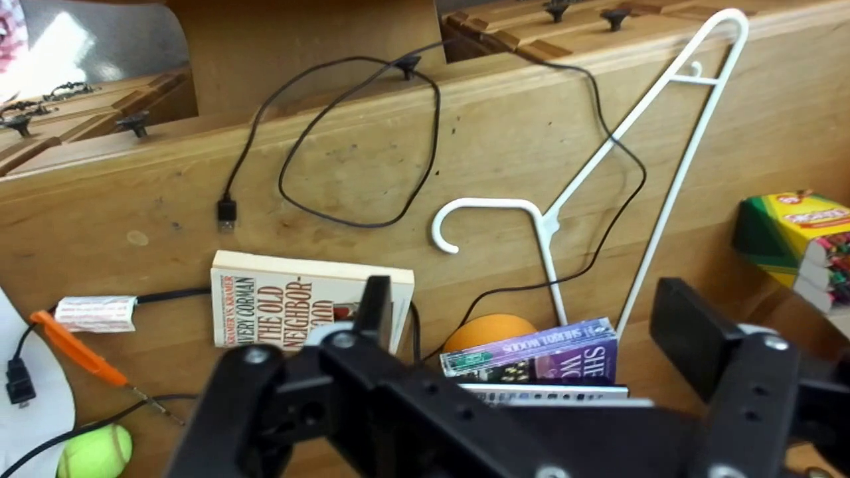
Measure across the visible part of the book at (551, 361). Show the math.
Actual span ≈ 14.3 cm
Endpoints: (472, 379), (616, 348)
Span in pixels = sqrt((616 - 472)^2 + (379 - 348)^2) = 147 px
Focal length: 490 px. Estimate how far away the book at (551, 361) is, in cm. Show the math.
Distance from the camera = focal length * actual span / span in pixels = 490 * 14.3 / 147 = 47.7 cm
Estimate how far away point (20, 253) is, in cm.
41.8
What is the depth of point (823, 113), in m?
0.461
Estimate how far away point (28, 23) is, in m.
0.967
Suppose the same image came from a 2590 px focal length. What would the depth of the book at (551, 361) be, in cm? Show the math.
Distance from the camera = focal length * actual span / span in pixels = 2590 * 14.3 / 147 = 252.0 cm
